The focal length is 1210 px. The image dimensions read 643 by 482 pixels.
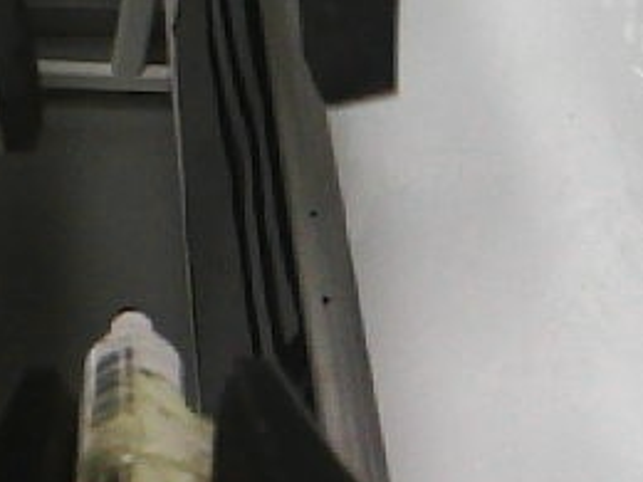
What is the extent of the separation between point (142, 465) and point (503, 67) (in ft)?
1.068

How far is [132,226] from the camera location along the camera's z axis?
1.358 metres

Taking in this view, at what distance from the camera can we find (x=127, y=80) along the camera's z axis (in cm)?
134.9

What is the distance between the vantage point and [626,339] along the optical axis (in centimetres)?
35.4

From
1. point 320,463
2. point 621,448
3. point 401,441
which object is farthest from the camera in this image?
point 401,441

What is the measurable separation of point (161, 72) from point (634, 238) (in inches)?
40.42

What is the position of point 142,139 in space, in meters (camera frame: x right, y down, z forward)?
(-0.210, -0.119, 1.412)

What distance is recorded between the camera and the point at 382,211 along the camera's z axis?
41.4cm

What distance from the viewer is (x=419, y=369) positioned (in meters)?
0.386

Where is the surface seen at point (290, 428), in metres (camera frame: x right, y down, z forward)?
(-0.003, 0.015, 0.101)

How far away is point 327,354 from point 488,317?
0.054 metres

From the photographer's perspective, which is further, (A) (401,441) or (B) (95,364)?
(A) (401,441)

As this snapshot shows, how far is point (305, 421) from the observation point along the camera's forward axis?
105 millimetres

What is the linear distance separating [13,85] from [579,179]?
0.254m

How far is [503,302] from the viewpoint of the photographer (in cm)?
37.9

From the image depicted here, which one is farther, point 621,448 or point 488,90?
point 488,90

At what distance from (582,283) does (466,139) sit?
0.065 meters

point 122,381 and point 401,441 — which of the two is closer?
point 122,381

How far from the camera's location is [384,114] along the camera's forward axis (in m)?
0.429

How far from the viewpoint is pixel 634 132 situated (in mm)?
375

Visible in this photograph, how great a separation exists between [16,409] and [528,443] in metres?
0.274

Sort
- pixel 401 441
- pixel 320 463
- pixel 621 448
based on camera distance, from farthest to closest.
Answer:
pixel 401 441 > pixel 621 448 > pixel 320 463

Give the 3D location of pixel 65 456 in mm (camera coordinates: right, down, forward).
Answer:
(-20, 17, 96)
